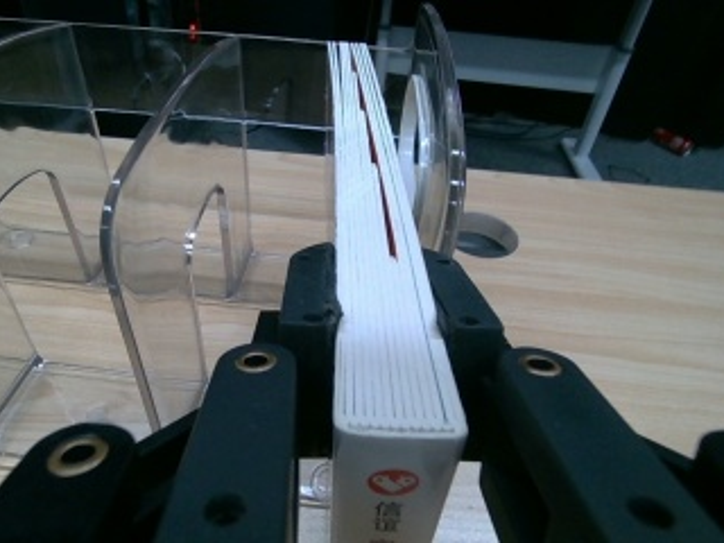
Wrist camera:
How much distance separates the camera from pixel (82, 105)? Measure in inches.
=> Roughly 9.2 inches.
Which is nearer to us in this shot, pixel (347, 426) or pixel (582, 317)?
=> Pixel (347, 426).
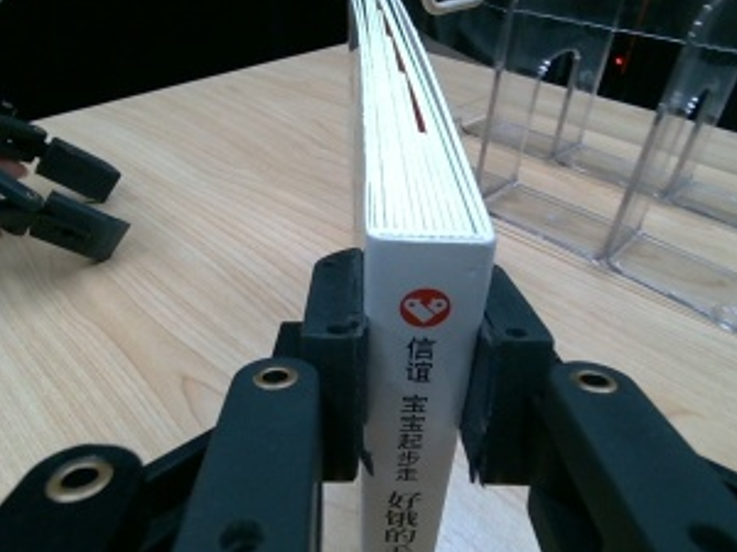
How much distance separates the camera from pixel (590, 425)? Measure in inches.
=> Roughly 2.5 inches.
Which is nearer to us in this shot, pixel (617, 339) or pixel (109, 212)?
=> Pixel (617, 339).
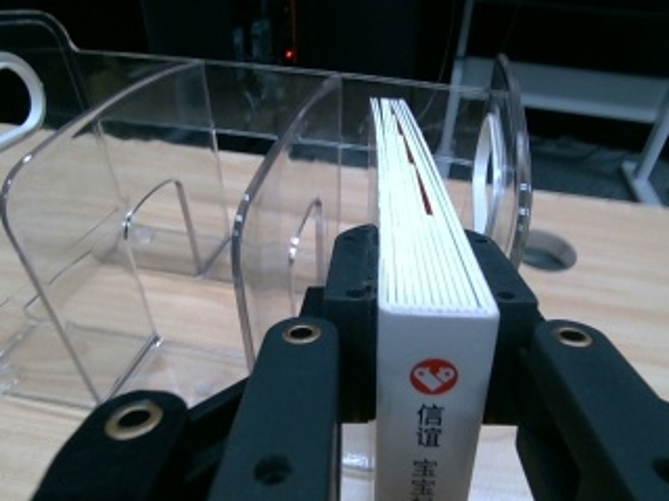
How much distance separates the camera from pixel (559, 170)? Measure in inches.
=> Roughly 69.4 inches.
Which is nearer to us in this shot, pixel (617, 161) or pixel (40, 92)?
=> Pixel (40, 92).
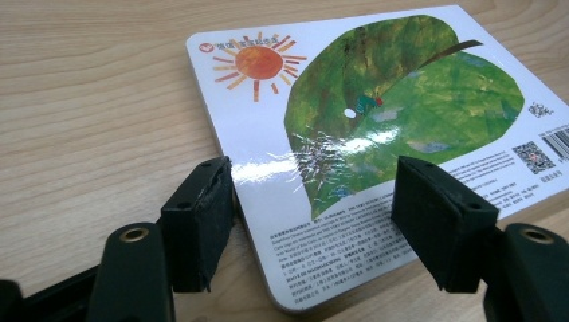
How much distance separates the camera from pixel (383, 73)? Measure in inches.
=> Roughly 5.7 inches.
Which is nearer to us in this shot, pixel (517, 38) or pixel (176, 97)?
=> Pixel (176, 97).
